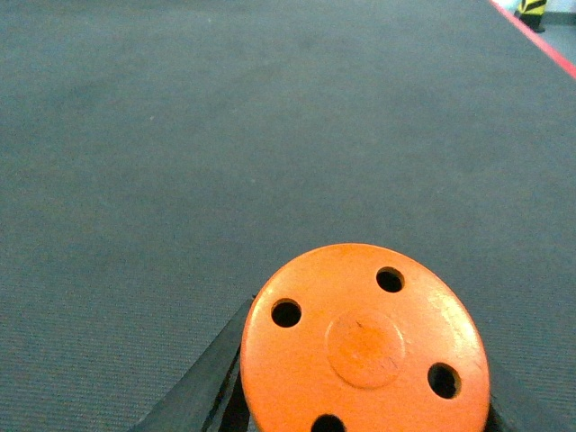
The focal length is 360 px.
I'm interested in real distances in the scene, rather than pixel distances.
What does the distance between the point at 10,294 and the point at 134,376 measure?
0.119 m

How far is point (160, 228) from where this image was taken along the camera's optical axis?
301 millimetres

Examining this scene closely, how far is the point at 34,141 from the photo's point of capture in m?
0.392

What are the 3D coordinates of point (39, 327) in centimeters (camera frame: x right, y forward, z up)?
(-17.0, 23.4, -6.9)

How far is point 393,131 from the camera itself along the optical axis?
43.0 centimetres

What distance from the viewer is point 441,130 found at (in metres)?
0.436

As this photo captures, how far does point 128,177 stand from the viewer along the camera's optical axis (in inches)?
13.73

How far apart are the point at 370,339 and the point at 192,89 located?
50.4 cm

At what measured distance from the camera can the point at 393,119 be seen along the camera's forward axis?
1.486 feet

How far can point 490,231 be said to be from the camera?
310 mm

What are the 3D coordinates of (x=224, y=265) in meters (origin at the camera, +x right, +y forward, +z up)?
(-0.055, 0.274, -0.032)

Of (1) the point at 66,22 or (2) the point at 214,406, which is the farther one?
(1) the point at 66,22

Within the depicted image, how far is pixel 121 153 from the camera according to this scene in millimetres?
380

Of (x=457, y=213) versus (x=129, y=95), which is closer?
(x=457, y=213)

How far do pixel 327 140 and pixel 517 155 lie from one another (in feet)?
0.705
